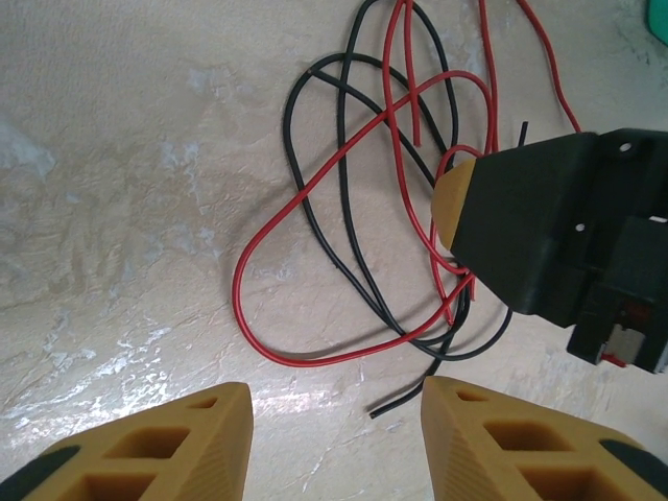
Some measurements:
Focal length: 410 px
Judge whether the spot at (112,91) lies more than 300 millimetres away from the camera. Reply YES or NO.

NO

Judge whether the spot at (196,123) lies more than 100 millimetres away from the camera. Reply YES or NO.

YES

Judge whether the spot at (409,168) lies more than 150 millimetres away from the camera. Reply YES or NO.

YES

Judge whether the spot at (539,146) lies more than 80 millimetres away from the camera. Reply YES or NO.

YES

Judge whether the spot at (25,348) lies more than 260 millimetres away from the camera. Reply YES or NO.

NO

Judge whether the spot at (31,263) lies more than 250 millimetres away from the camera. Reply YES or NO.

NO

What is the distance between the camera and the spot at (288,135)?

The image puts the spot at (288,135) at a depth of 176 millimetres.

